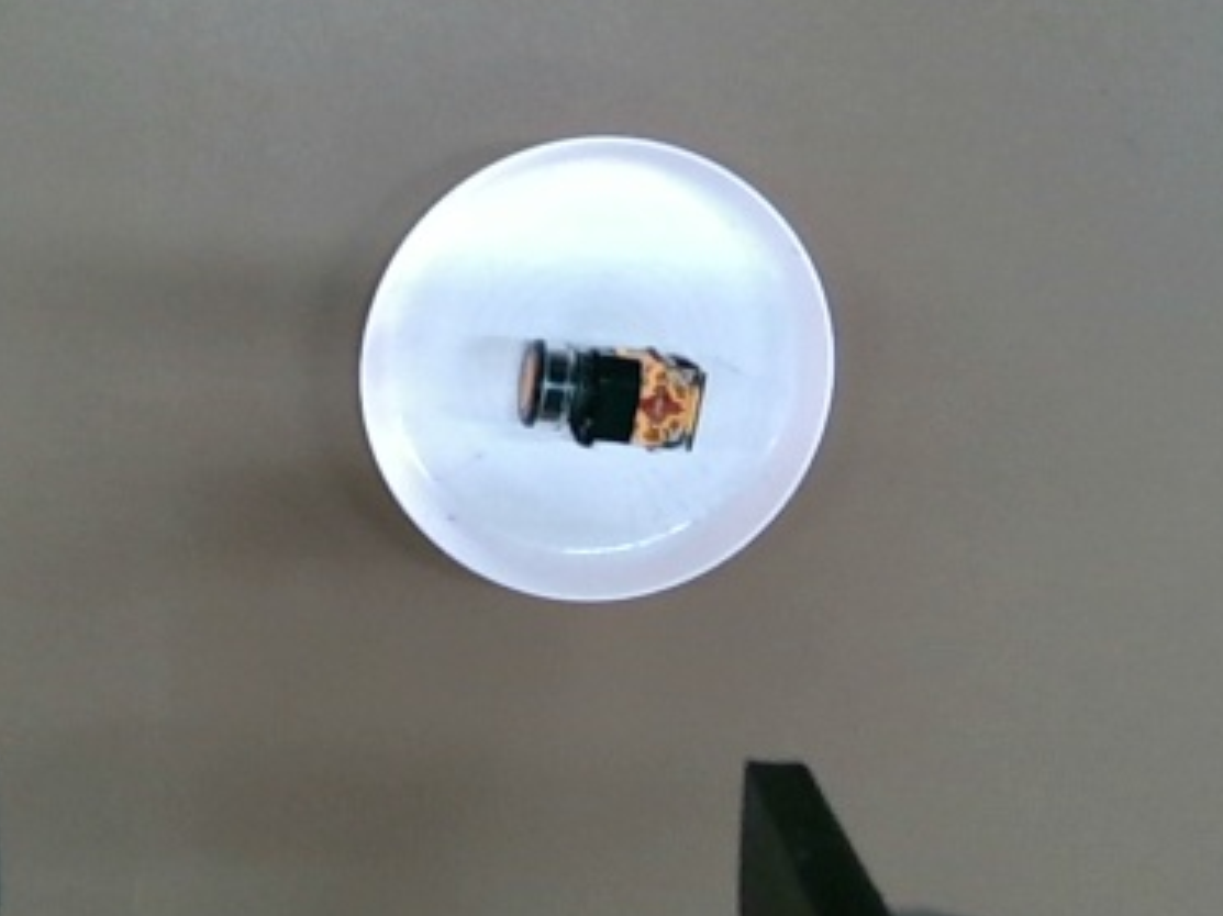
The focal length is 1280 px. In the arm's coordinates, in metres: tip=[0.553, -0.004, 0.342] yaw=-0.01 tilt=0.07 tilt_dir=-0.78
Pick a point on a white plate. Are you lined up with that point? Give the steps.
White plate: at (598, 238)
Where the gripper would land: (382, 340)
Gap right in the image ≈ 0.085 m
Gap up in the image ≈ 0.038 m
Image right, in the arm's axes = (cos(yaw), sin(yaw)) = (cos(-0.01), sin(-0.01)) = (1.000, -0.010)
Image up, in the arm's axes = (-sin(yaw), cos(yaw)) = (0.010, 1.000)
Move = gap right × image right + gap up × image up = 0.085 × (1.000, -0.010) + 0.038 × (0.010, 1.000) = (0.085, 0.037) m
New position = tip + move = (0.553, -0.004) + (0.085, 0.037) = (0.638, 0.033) m
Distance to move = √(0.085² + 0.037²) = 0.093 m
Lined up (within 0.02 m)? 0.093 ≥ 0.02, so no
